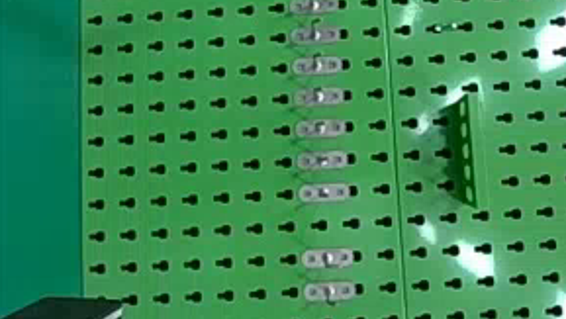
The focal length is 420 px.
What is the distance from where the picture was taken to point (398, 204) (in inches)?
25.32

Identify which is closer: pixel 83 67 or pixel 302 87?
pixel 302 87

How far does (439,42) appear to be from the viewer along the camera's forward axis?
2.100ft

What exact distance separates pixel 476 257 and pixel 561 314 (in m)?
0.160

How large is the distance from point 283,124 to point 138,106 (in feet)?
0.773

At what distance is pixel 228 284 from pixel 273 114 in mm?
273

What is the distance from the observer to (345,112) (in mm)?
658

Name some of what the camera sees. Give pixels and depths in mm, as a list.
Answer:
- pegboard (539, 222): 612 mm

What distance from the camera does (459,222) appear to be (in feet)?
2.064

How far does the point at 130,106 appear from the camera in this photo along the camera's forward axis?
714 millimetres

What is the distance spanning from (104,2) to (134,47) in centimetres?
9.3

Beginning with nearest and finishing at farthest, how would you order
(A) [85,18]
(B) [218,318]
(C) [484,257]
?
(C) [484,257] < (B) [218,318] < (A) [85,18]

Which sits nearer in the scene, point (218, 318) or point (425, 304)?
point (425, 304)

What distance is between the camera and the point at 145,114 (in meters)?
0.701

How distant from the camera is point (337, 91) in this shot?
65.9cm

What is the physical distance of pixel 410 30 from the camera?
65.9 centimetres

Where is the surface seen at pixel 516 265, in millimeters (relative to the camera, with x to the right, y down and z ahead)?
(356, 163, 616)

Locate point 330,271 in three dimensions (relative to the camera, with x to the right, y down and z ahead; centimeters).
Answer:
(7.4, 17.1, 65.5)
